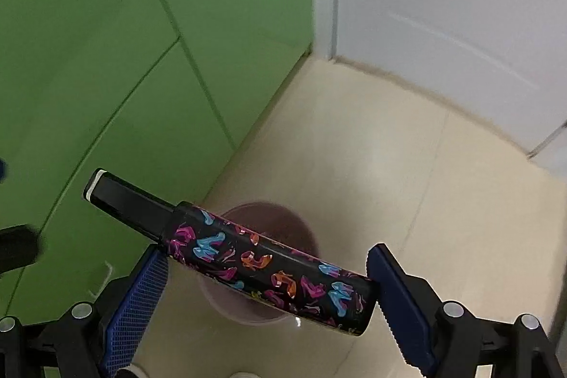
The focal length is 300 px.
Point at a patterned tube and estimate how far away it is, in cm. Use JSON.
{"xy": [290, 280], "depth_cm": 9.5}
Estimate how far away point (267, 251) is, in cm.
10.0
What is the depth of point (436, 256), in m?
0.60
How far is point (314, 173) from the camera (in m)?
0.71
